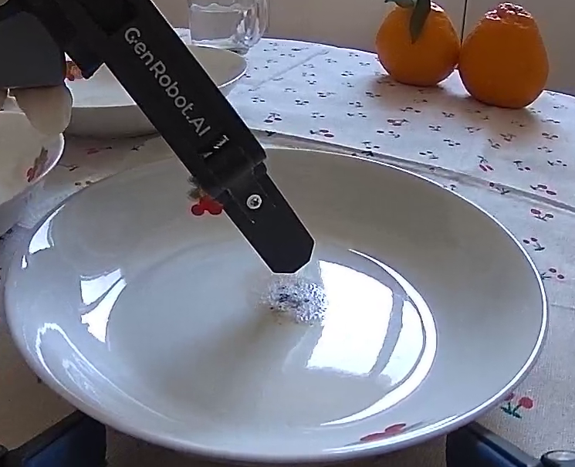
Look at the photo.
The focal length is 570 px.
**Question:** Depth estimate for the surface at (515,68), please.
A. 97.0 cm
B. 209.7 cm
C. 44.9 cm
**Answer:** C.

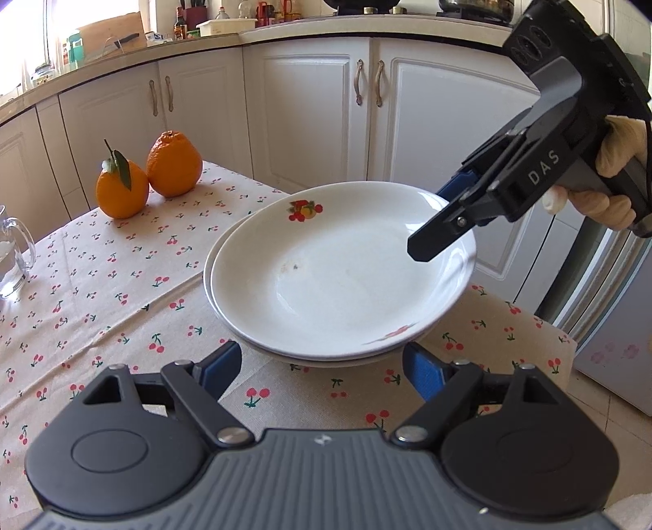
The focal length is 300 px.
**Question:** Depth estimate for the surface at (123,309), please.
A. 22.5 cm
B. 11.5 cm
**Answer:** A.

